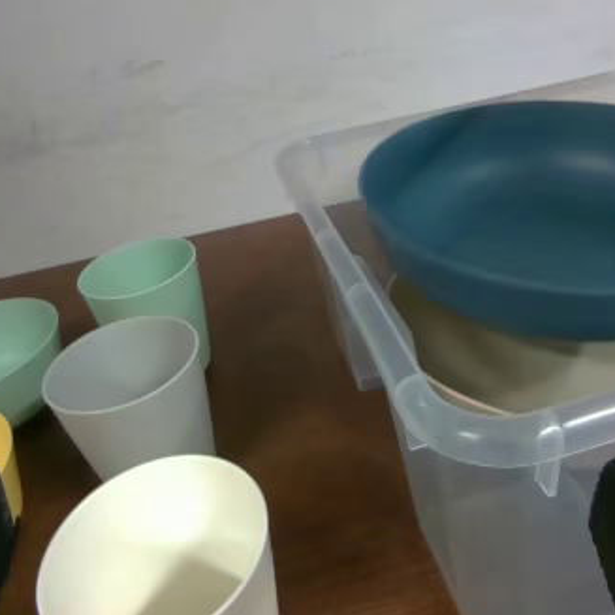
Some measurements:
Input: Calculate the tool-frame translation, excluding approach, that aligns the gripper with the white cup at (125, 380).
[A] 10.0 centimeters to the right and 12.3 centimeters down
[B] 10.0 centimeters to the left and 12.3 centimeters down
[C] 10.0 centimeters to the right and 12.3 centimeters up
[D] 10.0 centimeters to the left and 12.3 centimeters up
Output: [B] 10.0 centimeters to the left and 12.3 centimeters down
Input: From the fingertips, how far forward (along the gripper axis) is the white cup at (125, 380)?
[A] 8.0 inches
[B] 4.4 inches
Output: [A] 8.0 inches
